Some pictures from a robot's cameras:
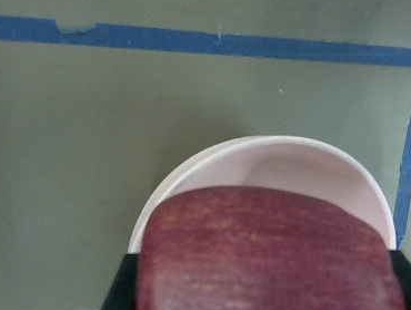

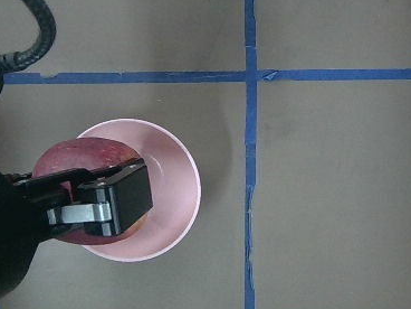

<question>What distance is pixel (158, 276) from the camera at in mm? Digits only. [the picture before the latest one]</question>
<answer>122</answer>
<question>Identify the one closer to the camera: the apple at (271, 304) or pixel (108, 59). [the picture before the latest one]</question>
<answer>apple at (271, 304)</answer>
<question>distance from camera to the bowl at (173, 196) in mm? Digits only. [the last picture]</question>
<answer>483</answer>
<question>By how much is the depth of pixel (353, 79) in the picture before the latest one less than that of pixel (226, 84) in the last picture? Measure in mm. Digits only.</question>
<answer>208</answer>
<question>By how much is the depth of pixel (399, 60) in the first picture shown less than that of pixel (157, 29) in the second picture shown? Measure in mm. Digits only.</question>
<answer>195</answer>
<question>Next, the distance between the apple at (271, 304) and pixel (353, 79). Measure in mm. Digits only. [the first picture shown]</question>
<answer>177</answer>
